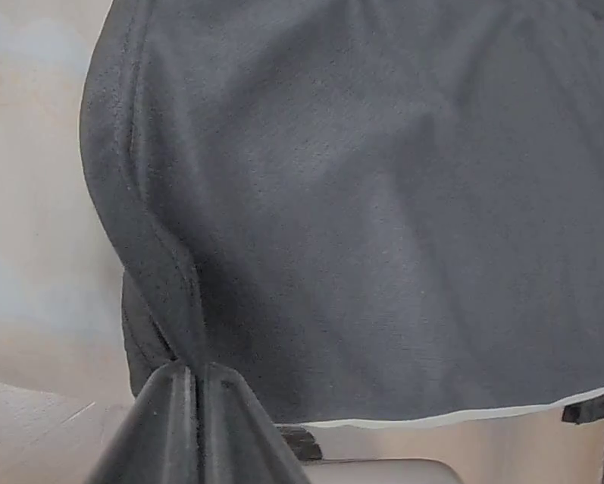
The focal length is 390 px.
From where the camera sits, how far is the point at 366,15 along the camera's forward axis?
0.551ft

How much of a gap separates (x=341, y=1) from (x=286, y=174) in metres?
0.098

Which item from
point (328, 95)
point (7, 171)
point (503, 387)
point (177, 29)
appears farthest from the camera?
point (503, 387)

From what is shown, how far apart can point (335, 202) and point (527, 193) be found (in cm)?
13.0

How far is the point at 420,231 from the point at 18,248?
13.4 centimetres

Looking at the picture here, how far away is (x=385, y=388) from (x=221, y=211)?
8.2 cm

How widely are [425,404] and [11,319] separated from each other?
0.139 meters

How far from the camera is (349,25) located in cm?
15.9

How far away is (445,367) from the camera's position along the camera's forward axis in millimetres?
147

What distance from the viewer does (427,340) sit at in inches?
5.61

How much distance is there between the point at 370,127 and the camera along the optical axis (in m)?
0.147

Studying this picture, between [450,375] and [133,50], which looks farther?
[450,375]

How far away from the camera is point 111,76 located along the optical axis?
0.100 metres

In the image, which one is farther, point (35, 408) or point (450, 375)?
point (35, 408)

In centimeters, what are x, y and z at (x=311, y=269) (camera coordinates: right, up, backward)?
(0.3, -0.9, -12.4)

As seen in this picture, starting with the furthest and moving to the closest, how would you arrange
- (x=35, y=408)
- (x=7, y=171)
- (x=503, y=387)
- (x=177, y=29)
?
(x=35, y=408) → (x=503, y=387) → (x=177, y=29) → (x=7, y=171)

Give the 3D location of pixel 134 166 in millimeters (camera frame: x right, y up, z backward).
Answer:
(-46, 20, -101)

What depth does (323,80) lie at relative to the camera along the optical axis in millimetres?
143

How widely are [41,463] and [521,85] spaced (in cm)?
60.8

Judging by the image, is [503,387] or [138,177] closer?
[138,177]

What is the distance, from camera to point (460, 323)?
154 mm

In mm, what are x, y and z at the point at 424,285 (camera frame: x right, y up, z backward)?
(44, -16, -144)

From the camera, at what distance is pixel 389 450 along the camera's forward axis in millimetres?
693
